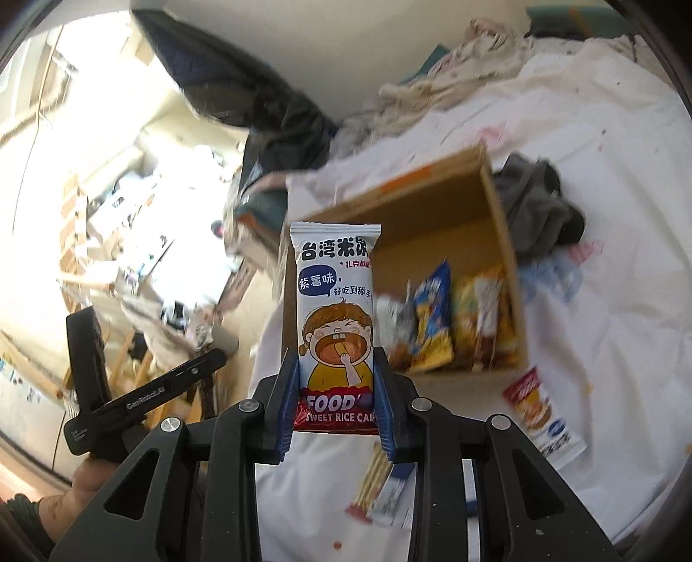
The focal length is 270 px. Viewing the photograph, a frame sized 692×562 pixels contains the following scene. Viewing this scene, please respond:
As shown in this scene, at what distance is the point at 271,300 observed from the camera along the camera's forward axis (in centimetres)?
188.6

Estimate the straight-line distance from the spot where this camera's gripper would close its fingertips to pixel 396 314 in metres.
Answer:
0.177

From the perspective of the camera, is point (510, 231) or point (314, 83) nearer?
point (510, 231)

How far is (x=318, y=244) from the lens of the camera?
0.116 meters

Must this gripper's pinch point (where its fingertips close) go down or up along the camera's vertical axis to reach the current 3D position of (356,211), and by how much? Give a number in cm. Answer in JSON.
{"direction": "up", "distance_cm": 12.5}

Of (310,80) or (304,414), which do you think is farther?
(310,80)

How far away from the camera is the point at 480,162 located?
20.0 cm

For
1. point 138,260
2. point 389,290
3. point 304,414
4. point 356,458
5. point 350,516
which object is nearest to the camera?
point 304,414

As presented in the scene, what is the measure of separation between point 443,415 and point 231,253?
1.147 m

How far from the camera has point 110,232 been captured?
2052mm

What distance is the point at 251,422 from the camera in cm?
7.2

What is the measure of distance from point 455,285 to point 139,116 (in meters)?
3.776

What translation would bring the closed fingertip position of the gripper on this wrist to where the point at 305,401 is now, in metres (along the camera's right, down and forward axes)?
(-0.014, 0.010, -0.027)

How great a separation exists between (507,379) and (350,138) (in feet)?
3.728

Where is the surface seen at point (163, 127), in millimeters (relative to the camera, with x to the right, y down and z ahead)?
(-2214, -2065, 2430)

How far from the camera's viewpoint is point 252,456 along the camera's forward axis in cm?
6.5

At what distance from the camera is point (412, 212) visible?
0.290 m

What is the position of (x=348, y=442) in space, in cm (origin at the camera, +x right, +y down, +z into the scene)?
(1.7, 19.9, 30.2)

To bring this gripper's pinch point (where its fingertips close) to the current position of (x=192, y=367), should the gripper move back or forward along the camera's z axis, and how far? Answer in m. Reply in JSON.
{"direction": "forward", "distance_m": 0.065}

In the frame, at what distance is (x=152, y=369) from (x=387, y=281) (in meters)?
1.991

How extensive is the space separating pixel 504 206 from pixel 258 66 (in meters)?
1.198

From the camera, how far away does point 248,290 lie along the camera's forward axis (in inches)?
91.36

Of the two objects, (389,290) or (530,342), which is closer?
(530,342)

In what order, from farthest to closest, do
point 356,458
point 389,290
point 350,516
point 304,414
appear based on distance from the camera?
point 389,290 → point 356,458 → point 350,516 → point 304,414

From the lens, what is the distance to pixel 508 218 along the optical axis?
0.268m

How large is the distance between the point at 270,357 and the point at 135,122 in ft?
11.685

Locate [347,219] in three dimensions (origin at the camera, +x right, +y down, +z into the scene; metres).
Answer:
(0.015, -0.081, 0.311)
